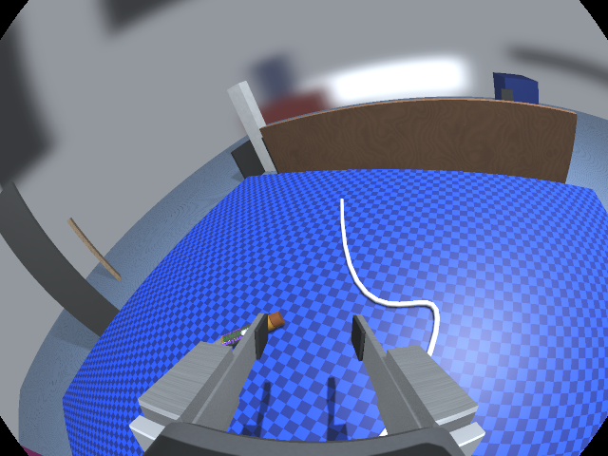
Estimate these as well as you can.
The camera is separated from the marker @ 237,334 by 23.5 cm.
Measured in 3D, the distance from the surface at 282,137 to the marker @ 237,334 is 62.5 cm.
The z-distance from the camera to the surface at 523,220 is 21.0 cm.
